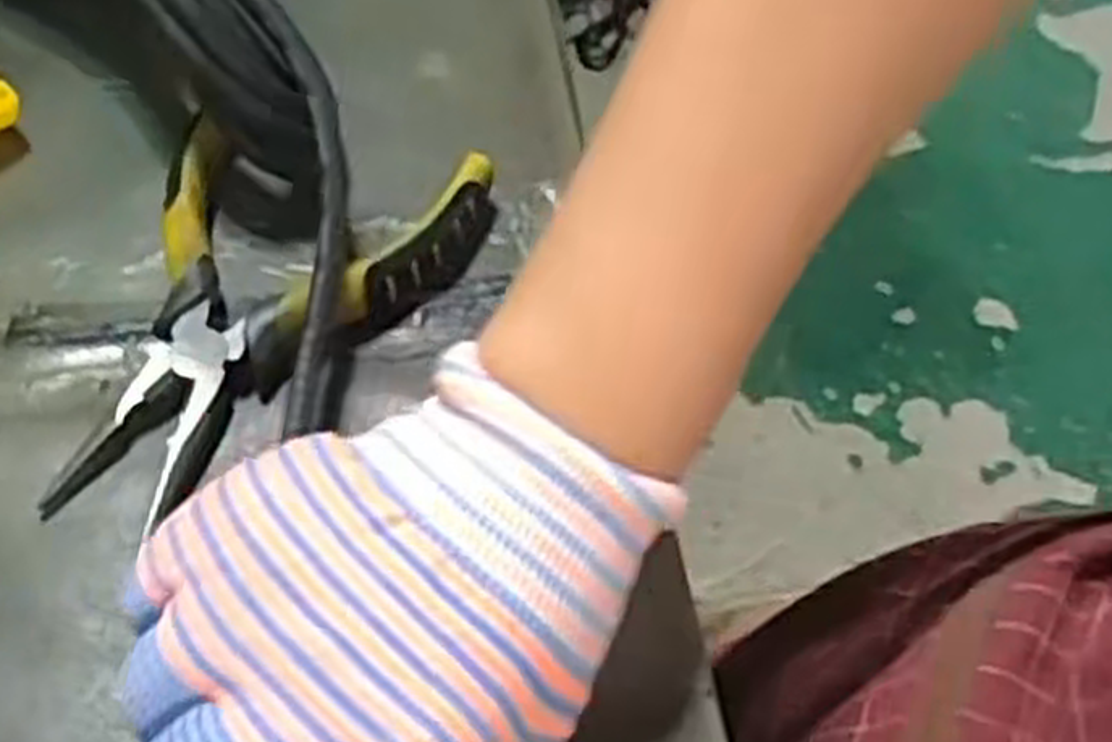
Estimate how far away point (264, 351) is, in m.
0.341
